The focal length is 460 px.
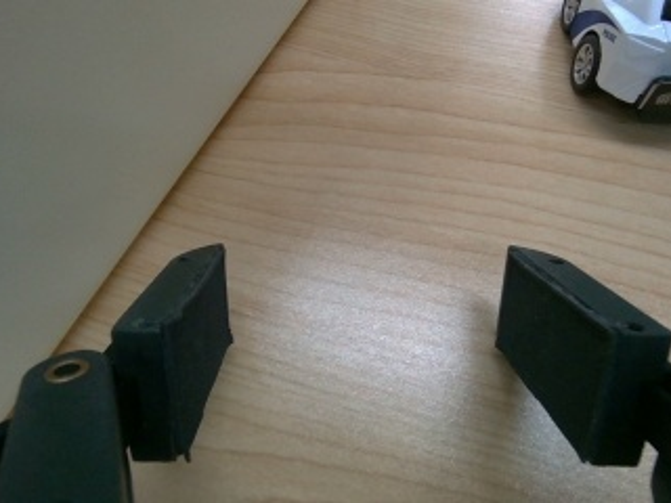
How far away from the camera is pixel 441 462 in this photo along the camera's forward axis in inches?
3.81

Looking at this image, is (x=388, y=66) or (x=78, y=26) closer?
(x=78, y=26)

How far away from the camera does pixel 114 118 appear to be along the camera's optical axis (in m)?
0.100

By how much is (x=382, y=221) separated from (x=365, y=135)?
0.030m

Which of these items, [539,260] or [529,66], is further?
[529,66]

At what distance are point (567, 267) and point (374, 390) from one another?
0.048 metres

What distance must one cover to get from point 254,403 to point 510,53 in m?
0.135

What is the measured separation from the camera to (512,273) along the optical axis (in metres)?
0.088

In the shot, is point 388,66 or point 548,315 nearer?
point 548,315

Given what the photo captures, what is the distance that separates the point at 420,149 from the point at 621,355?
0.280 feet

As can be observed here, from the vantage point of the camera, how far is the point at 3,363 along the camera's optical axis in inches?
3.14

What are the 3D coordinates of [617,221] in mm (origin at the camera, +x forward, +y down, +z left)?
(122, -8, -75)

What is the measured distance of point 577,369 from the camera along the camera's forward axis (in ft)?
0.229

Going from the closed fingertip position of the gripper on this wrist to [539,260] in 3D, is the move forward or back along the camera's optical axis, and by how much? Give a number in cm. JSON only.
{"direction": "back", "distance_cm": 2.8}

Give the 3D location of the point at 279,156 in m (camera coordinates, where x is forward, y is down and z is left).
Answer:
(0.135, -0.028, 0.017)

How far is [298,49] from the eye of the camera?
6.12 inches

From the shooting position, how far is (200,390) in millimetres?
77

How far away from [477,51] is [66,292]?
5.56 inches

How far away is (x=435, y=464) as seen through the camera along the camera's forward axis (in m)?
0.096

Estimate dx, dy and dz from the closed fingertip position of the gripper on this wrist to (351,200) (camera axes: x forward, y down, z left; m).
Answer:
(0.014, -0.023, 0.002)

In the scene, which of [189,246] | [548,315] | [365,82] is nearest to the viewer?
[548,315]

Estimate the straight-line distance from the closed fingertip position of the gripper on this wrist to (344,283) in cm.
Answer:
0.5

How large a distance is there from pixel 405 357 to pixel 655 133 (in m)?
0.102

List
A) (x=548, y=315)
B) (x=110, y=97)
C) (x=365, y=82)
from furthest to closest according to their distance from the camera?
(x=365, y=82), (x=110, y=97), (x=548, y=315)

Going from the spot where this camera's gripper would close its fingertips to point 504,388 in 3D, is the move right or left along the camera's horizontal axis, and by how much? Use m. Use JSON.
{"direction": "right", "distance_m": 0.032}

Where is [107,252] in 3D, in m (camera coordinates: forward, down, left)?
(0.105, 0.000, 0.053)

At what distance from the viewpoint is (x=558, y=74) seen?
147 millimetres
